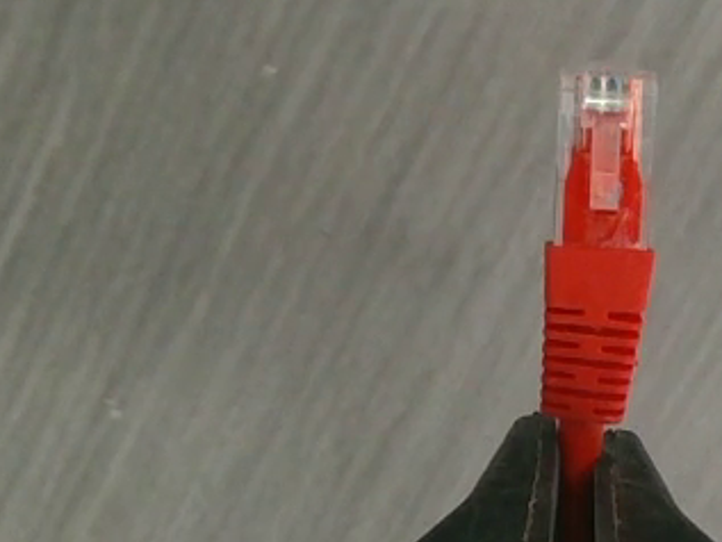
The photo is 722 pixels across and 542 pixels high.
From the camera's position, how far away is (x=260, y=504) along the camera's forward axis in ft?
0.763

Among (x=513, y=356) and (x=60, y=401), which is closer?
(x=60, y=401)

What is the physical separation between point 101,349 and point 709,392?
17.0 centimetres

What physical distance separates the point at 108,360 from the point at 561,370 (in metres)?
0.112

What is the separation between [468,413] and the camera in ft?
0.804

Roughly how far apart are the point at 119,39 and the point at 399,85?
2.06 inches

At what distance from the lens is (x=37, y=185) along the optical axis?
0.187 metres

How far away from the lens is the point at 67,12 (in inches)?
7.00

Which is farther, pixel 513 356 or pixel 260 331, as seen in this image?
pixel 513 356

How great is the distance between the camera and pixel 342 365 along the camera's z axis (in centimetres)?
22.6

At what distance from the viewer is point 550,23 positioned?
211 millimetres

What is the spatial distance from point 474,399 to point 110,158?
0.103 m

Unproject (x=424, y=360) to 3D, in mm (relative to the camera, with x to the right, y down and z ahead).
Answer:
(15, 21, 234)

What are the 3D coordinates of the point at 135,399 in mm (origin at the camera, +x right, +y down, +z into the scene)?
(-43, 26, 211)

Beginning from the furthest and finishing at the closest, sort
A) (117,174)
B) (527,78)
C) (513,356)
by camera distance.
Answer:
(513,356), (527,78), (117,174)

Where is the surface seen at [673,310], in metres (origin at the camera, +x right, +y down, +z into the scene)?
(0.085, 0.011, 0.259)

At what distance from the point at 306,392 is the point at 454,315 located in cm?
3.8

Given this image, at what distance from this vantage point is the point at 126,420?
8.33 inches

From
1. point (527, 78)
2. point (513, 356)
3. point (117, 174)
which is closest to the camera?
point (117, 174)

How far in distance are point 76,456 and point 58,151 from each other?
6.2 centimetres

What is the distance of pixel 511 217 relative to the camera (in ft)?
0.744

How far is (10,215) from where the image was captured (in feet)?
0.616

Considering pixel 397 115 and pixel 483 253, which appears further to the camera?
pixel 483 253
